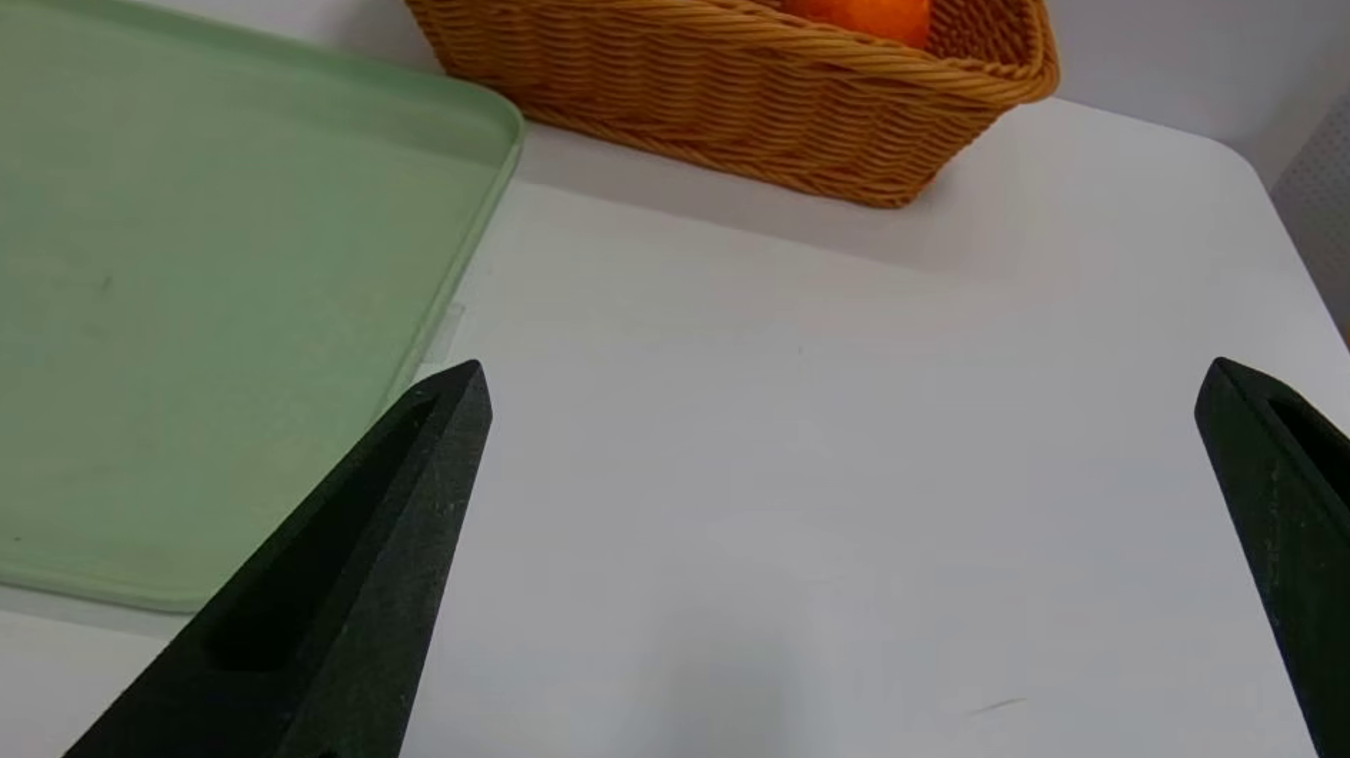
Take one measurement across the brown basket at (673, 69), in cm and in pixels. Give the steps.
True size ≈ 26.6 cm
Opposite edges: (439, 58), (1056, 58)
Apparent size = 1056 - 439 = 617 px
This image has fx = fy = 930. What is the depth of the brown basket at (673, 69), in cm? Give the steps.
Depth = focal length × true size / apparent size = 930 × 26.6 / 617 = 40.1 cm
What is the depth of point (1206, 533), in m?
0.35
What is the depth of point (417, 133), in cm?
40.0
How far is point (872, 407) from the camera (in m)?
0.35
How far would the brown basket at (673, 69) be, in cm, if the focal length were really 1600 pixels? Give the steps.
Depth = focal length × true size / apparent size = 1600 × 26.6 / 617 = 69.0 cm
